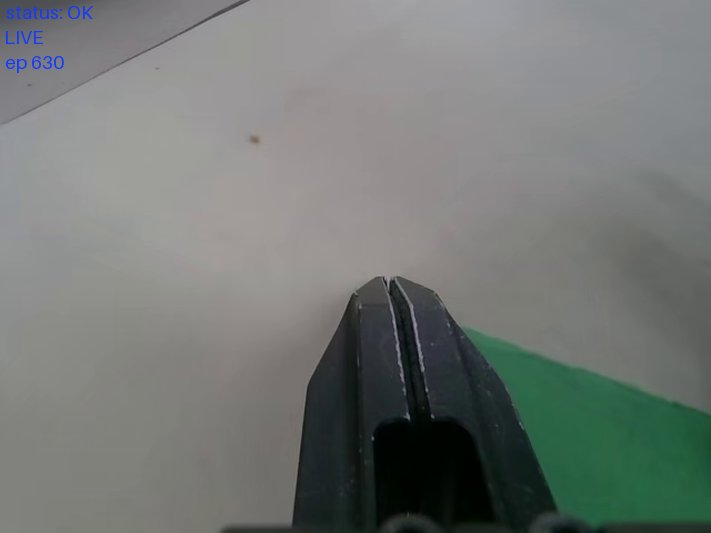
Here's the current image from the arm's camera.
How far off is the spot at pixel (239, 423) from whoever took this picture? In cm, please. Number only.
8.6
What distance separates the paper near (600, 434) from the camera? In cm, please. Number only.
8.8
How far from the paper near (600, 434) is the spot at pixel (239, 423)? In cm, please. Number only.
7.3
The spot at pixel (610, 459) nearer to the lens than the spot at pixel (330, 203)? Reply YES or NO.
YES
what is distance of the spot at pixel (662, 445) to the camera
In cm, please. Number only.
8.8
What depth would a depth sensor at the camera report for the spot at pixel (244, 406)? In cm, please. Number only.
8.8
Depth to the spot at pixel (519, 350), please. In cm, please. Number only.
9.9
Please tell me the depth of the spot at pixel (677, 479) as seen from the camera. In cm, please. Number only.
8.4
